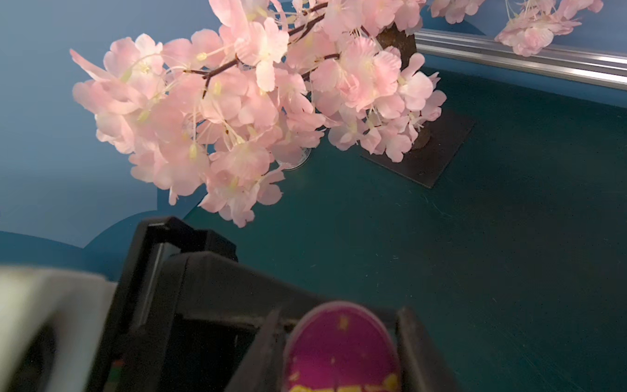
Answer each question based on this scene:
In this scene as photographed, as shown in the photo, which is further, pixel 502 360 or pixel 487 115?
pixel 487 115

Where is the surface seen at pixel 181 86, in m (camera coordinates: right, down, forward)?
(-0.079, -0.062, 0.187)

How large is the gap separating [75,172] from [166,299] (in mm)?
577

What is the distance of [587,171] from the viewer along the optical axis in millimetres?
380

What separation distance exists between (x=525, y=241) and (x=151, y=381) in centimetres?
40.4

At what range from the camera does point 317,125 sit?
216mm

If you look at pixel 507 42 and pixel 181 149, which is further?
pixel 507 42

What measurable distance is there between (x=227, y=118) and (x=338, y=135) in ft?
0.328

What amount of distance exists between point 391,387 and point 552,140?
19.06 inches

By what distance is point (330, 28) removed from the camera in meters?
0.189

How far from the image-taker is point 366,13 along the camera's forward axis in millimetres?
213

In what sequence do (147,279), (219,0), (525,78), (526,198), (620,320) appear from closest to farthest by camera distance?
(147,279) → (219,0) → (620,320) → (526,198) → (525,78)

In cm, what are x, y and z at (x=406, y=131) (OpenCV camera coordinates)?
(8.0, -5.2, 25.8)

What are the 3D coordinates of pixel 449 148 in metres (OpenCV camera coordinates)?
(0.219, -0.072, 0.482)

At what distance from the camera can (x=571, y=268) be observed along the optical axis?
0.338m

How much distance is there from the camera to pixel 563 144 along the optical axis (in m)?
0.412

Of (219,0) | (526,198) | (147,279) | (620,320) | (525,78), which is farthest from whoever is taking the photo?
(525,78)

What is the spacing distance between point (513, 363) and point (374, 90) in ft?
0.978

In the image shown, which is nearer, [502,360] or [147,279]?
[147,279]

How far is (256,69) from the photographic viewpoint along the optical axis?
0.636 ft

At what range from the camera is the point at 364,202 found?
0.497 metres

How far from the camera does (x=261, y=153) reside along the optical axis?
0.660 feet

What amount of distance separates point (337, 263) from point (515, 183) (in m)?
0.267
